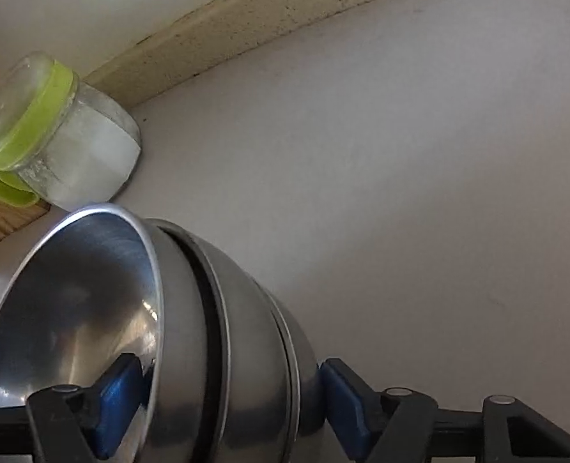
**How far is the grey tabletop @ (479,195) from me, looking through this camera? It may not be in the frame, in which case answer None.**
18 cm.

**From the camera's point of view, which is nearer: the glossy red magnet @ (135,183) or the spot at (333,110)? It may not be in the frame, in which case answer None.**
None

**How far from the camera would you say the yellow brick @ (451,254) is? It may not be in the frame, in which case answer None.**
None

